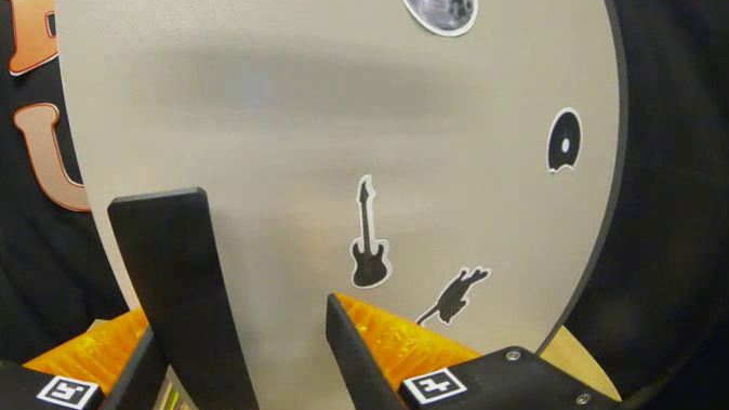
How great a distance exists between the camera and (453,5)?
13.1 cm

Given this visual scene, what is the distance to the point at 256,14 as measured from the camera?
10.3cm

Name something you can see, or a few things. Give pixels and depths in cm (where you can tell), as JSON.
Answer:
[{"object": "dark door handle", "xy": [183, 291]}, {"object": "shoe cabinet door", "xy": [328, 108], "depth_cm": 12.8}]

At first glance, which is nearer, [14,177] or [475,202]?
[475,202]

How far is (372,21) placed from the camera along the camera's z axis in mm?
122

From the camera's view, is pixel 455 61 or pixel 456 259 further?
pixel 456 259

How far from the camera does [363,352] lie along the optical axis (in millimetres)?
112

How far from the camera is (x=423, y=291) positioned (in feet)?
0.606

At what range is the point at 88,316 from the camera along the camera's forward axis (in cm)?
66.2

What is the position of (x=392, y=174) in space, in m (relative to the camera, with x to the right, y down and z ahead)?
(0.012, -0.014, 0.149)

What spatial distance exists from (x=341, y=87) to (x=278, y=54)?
0.028 m

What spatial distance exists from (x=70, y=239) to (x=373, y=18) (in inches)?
31.10

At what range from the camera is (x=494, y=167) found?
171mm

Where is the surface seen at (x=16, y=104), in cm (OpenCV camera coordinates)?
(-68.3, -21.4, 42.6)

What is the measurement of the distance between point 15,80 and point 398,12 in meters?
0.780

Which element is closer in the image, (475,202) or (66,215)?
(475,202)

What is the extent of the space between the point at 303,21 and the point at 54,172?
0.697 meters

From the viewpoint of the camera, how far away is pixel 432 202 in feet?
0.536
